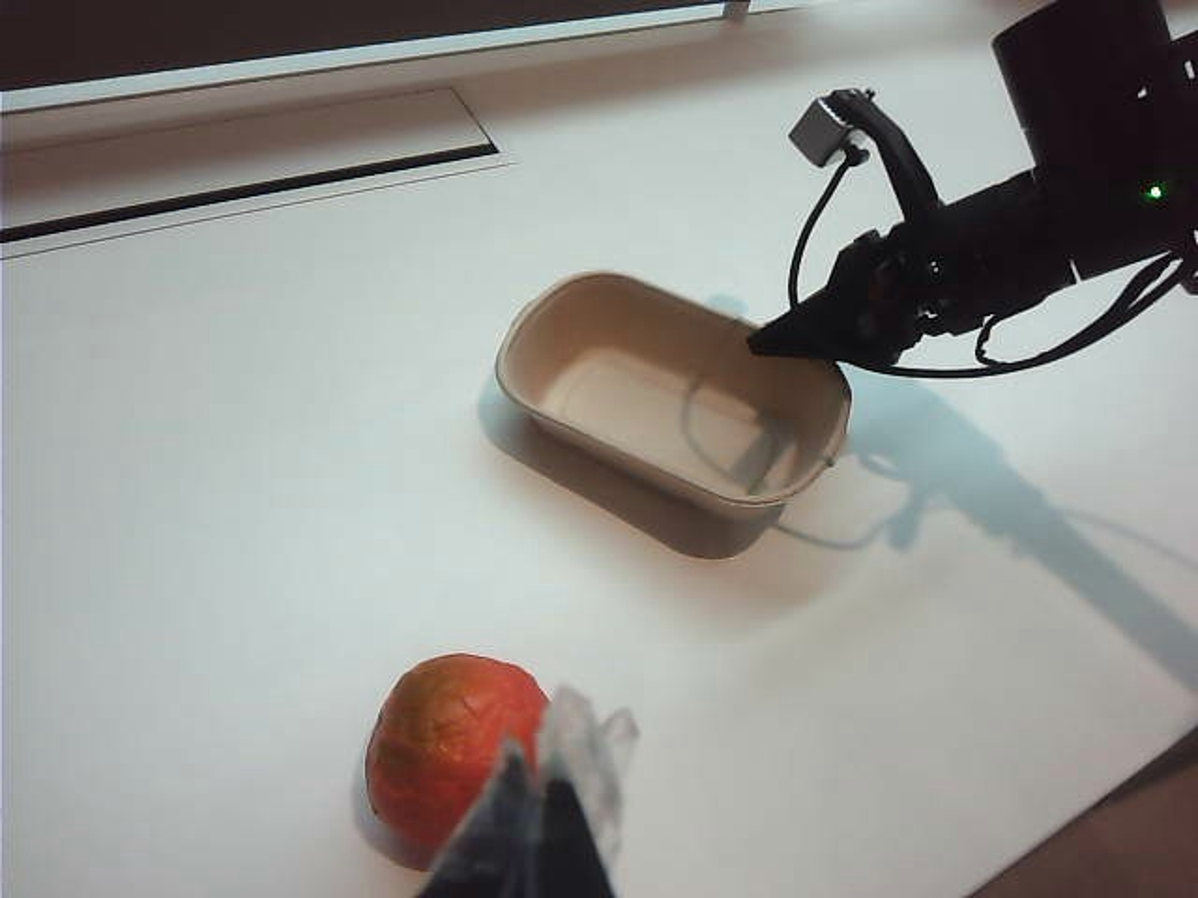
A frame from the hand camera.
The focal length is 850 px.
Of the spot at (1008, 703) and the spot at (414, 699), the spot at (414, 699) is higher.
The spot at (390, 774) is 5.1 centimetres above the table.
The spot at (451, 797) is 5.9 centimetres above the table.
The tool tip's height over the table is 28.9 centimetres.
